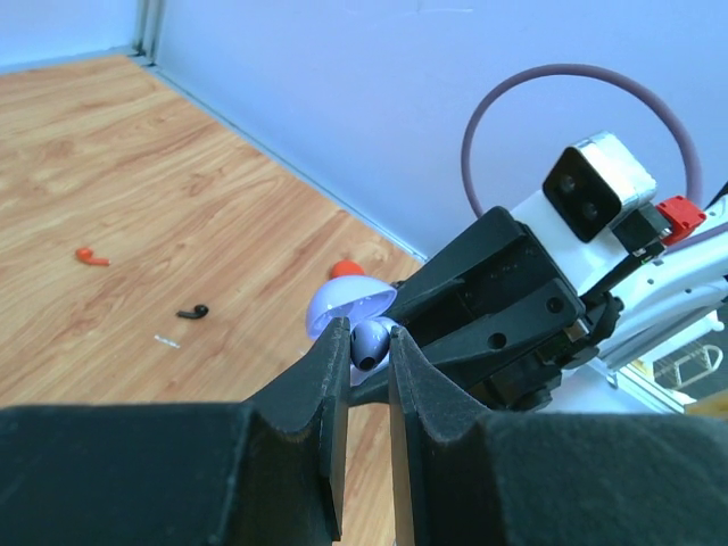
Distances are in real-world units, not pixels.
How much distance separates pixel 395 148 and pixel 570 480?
762 millimetres

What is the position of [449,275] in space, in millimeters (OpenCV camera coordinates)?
(40, -1, 228)

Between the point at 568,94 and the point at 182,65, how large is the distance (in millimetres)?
665

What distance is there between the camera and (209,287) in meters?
0.51

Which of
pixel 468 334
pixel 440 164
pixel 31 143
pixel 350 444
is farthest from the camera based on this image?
pixel 440 164

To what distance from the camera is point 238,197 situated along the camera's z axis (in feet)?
2.09

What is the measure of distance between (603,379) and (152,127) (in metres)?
0.85

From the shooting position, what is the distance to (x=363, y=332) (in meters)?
0.14

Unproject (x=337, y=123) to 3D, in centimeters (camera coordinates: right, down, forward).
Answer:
(-5.8, -26.6, 76.7)

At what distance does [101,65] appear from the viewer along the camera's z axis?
68.2 cm

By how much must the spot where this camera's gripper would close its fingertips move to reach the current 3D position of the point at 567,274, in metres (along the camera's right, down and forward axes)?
(0.104, -0.020, 0.084)

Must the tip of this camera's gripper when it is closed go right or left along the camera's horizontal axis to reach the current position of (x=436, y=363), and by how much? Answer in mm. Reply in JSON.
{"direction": "right", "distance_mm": 31}

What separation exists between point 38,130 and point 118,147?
8.8 cm

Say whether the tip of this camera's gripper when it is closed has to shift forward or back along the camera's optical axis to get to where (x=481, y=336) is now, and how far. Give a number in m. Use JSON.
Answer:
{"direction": "forward", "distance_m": 0.066}

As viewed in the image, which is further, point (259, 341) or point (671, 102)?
point (671, 102)

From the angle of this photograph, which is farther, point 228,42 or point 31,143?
point 228,42

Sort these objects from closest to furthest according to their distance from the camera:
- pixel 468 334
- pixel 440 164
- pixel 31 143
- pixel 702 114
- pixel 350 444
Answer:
pixel 468 334
pixel 350 444
pixel 31 143
pixel 702 114
pixel 440 164

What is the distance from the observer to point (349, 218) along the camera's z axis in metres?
0.73

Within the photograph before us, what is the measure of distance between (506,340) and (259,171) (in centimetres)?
57.7

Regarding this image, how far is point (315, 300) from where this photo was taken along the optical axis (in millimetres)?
181

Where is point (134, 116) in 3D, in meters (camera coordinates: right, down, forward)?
(-0.345, -0.234, 0.641)

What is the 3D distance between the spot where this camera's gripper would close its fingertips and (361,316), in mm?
46

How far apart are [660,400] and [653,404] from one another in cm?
2.9

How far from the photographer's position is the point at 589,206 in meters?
0.22

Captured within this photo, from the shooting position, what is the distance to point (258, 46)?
2.428 feet

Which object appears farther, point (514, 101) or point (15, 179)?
point (514, 101)

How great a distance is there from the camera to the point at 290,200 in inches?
27.10
